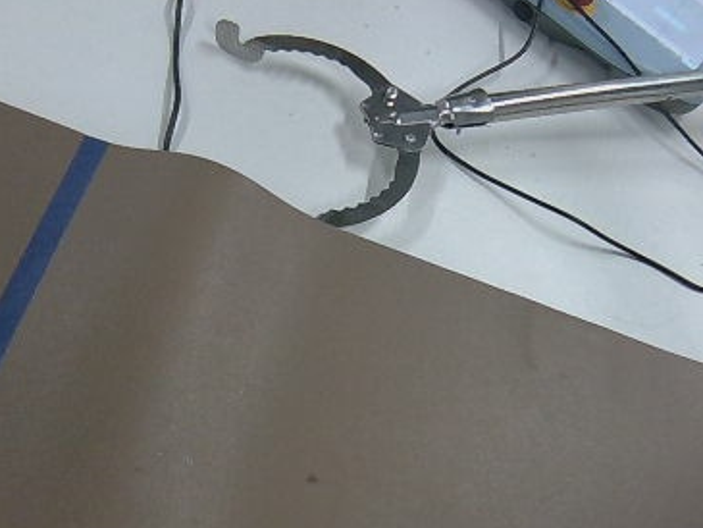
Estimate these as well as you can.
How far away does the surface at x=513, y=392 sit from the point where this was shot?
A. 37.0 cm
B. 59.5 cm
A.
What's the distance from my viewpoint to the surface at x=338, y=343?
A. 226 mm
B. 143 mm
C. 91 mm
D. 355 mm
D.
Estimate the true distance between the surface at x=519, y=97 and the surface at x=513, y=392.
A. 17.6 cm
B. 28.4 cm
B.
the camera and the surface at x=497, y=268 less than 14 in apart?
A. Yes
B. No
B.
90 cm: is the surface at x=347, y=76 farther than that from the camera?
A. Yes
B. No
B.
